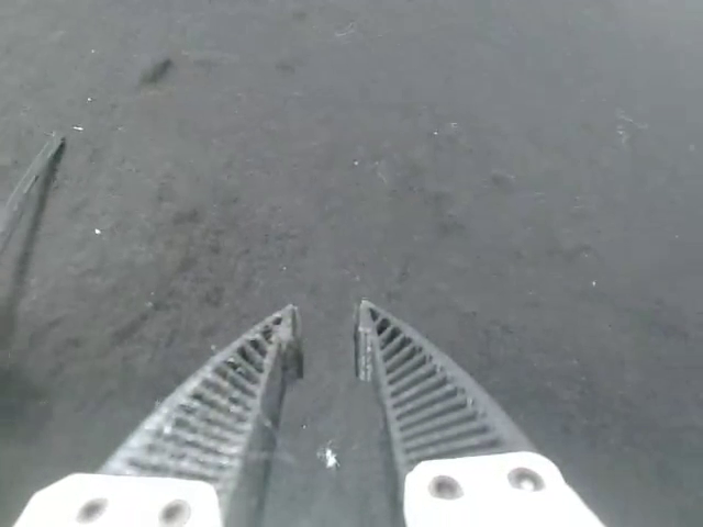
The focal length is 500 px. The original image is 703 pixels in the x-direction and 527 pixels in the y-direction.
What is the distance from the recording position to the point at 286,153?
25.1 centimetres

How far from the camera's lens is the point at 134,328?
0.202m

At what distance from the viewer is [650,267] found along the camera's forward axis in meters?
0.229

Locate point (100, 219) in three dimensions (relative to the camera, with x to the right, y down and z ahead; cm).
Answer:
(-11.1, -1.7, 22.6)

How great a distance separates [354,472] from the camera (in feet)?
0.590

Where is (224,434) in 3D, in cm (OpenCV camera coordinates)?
(-2.1, 3.2, 8.9)

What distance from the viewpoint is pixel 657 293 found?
223 mm

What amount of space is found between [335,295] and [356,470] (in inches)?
2.74

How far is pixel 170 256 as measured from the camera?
0.219 m

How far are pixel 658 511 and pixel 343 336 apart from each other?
0.427ft

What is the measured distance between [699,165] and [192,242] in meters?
0.257

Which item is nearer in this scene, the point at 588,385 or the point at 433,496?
the point at 433,496

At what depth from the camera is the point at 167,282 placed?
21.3cm

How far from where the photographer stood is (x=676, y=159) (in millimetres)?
260

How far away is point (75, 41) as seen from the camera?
0.931 feet

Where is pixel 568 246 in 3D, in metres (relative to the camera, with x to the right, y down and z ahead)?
(0.104, -0.005, 0.232)

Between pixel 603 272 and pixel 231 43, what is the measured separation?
0.761ft

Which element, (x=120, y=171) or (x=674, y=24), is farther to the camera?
(x=674, y=24)

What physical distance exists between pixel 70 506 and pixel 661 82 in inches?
13.23

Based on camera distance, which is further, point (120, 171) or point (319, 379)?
point (120, 171)

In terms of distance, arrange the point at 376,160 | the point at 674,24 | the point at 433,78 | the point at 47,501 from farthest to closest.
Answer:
1. the point at 674,24
2. the point at 433,78
3. the point at 376,160
4. the point at 47,501

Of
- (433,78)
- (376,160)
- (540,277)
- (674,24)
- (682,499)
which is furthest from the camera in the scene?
(674,24)

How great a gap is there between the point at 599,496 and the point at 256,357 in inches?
5.73
